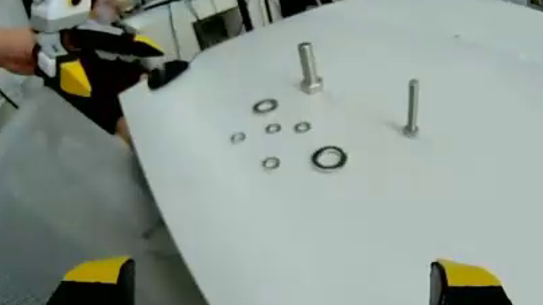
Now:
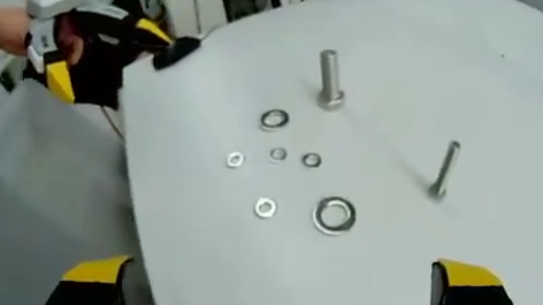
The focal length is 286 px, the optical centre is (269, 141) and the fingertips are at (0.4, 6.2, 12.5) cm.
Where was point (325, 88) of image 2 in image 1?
[306, 75]
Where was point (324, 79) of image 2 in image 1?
[304, 68]
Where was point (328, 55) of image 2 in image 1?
[304, 47]
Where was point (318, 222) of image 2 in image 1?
[316, 165]
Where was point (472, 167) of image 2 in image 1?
[442, 116]
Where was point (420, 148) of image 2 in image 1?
[390, 106]
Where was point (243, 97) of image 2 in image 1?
[235, 95]
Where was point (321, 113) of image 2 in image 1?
[305, 96]
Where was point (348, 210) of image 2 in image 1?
[340, 154]
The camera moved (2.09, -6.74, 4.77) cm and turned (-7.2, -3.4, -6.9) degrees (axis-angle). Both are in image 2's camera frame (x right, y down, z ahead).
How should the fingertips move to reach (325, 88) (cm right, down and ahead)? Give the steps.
In image 1: (306, 75)
Lens distortion: small
Without the rotation = (306, 75) rotated by (7.2, 3.4, 6.9) degrees = (335, 41)
Shift in y = 41 − 88 = -47 px
Pixels from centre = 41 − 141 = -100 px
Depth = (focal length × move down − pixels from centre × move ahead) ÷ shift = (286 × (-6.74) − (-100) × 4.77) ÷ (-47) = (-1927.64 − (-477)) ÷ (-47) = -1450.64 ÷ (-47) = 30.9 cm
Right of the camera ≈ 6.3 cm
Down from the camera ≈ -5.9 cm
From the fingertips = (right, down, depth) − fingertips = (6.3, -5.9, 30.9) − (0.4, 6.2, 12.5) = (5.9, -12.1, 18.4) cm
Between the fingers? no
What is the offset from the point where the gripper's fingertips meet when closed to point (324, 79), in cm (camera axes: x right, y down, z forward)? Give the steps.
In image 1: (304, 68)
Lens distortion: small
Without the rotation = (304, 68) rotated by (7.2, 3.4, 6.9) degrees = (334, 33)
Shift in y = 33 − 79 = -46 px
Pixels from centre = 33 − 141 = -108 px
Depth = (focal length × move down − pixels from centre × move ahead) ÷ shift = (286 × (-6.74) − (-108) × 4.77) ÷ (-46) = (-1927.64 − (-515.16)) ÷ (-46) = -1412.48 ÷ (-46) = 30.7 cm
Right of the camera ≈ 6.2 cm
Down from the camera ≈ -6.8 cm
From the fingertips = (right, down, depth) − fingertips = (6.2, -6.8, 30.7) − (0.4, 6.2, 12.5) = (5.8, -13.0, 18.2) cm
Between the fingers? no
